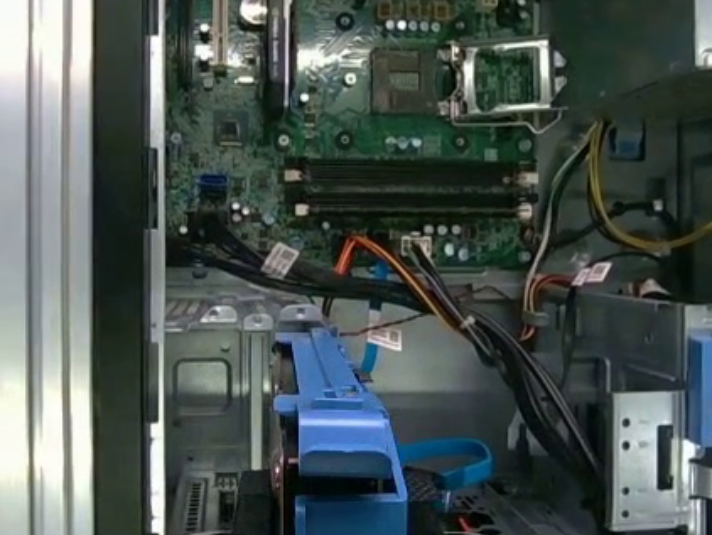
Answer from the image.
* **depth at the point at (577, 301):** 38.9 cm
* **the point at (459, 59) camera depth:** 43.2 cm
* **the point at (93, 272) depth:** 24.8 cm
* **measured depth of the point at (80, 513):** 41.6 cm
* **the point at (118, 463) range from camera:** 25.2 cm
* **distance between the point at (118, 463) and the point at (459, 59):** 31.8 cm
